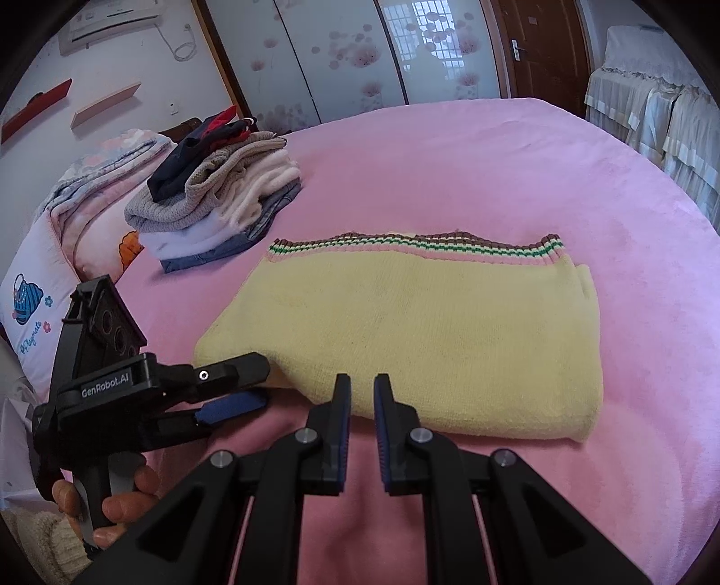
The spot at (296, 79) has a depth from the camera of 1.552 m.
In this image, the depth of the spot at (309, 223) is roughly 0.400 m.
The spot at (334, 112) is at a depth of 1.750 m.
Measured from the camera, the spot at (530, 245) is 0.225 m away.
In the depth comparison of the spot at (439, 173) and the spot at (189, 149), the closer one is the spot at (189, 149).
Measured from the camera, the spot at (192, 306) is 0.342 m away.
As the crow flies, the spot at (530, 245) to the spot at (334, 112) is 2.161 m.
